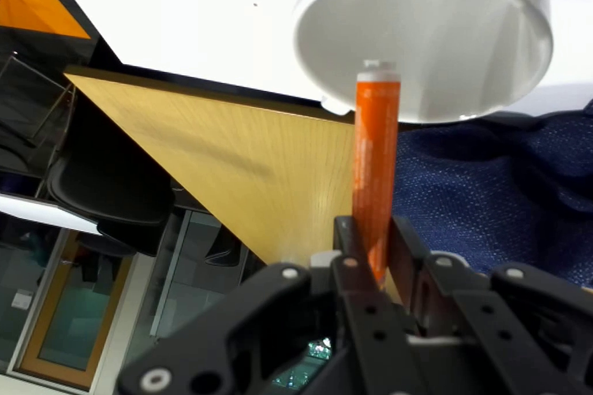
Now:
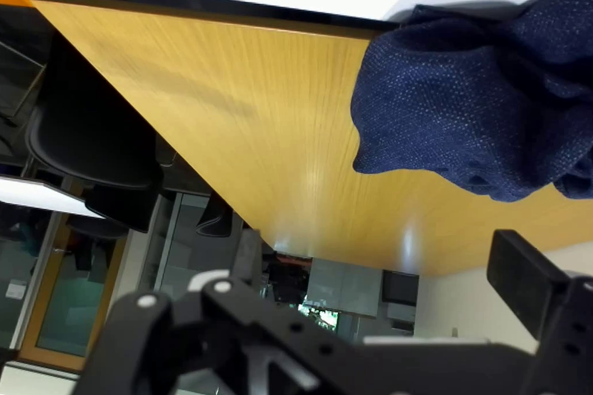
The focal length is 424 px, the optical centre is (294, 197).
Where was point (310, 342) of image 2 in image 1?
on the gripper
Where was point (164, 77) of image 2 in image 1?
[186, 139]
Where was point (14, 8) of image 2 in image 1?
[40, 34]
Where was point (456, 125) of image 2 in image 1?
[470, 234]
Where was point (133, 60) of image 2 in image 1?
[157, 125]
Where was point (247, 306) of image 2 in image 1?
on the gripper
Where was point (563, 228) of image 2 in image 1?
hidden
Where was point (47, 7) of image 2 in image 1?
[79, 80]
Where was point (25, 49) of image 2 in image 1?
[48, 71]
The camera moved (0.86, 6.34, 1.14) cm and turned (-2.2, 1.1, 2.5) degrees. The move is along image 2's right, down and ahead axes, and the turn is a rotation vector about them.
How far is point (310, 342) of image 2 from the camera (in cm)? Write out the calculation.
Same point in image 1: it moves with the camera, so can't triangulate
Depth ≈ 8.7 cm
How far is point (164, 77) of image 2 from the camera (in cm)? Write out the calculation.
Same point in image 1: (186, 139)
Lens distortion: small
With the camera's turn undone = (186, 139) rotated by (2.2, -1.1, -2.5) degrees = (174, 127)
Parallax in y = 127 - 77 = 50 px
Pixels from centre = 127 - 197 = -70 px
Depth = (focal length · move down - pixels from centre · move ahead) / parallax = (424 · 6.34 - (-70) · 1.14) / 50 = (2688.16 - (-79.8)) / 50 = 2767.96 / 50 = 55.4 cm
